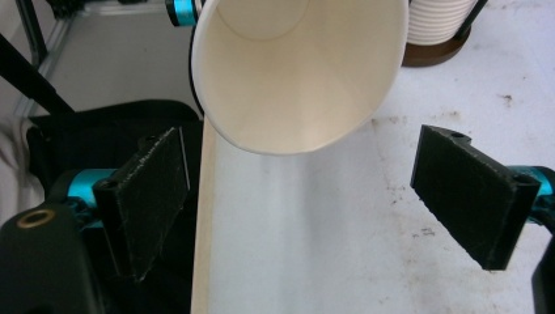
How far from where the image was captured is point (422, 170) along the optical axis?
0.333 ft

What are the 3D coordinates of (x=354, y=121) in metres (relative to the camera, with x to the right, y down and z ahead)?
(0.032, -0.015, 0.118)

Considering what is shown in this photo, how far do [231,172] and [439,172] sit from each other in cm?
17.6

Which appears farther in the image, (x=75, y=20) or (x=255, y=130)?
(x=75, y=20)

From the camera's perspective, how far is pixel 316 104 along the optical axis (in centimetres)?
13.4

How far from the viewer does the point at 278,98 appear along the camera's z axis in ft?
0.454

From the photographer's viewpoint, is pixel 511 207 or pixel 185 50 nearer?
pixel 511 207

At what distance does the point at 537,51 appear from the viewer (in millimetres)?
262

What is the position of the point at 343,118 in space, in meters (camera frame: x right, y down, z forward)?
(0.028, -0.016, 0.122)

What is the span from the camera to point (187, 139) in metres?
0.416

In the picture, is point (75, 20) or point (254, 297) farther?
point (75, 20)

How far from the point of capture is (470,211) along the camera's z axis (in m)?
0.079

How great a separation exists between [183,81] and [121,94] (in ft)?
0.869

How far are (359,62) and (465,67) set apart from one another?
0.671ft

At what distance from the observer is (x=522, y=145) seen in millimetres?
226

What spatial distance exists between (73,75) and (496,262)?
155.1 centimetres

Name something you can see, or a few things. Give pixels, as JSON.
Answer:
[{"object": "cup", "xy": [297, 72]}]

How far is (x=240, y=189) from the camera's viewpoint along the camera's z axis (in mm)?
234
